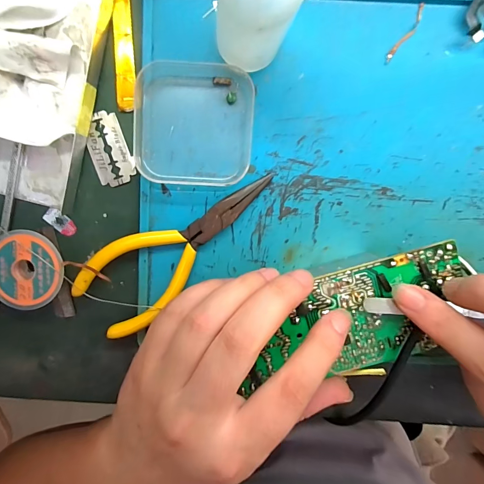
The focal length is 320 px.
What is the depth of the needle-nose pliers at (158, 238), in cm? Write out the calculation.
Edges: (269, 173), (109, 338)
Real size parallel to the image plane ≈ 13.4 cm
Size in pixels = √((269 − 109)² + (338 − 173)²) = 230 px
Distance from the camera = focal length × real size / size in pixels = 320 × 13.4 / 230 = 18.6 cm
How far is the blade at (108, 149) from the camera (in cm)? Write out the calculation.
Edges: (94, 113), (122, 185)
Real size parallel to the image plane ≈ 4.5 cm
Size in pixels = √((122 − 94)² + (185 − 113)²) = 77 px
Distance from the camera = focal length × real size / size in pixels = 320 × 4.5 / 77 = 18.7 cm
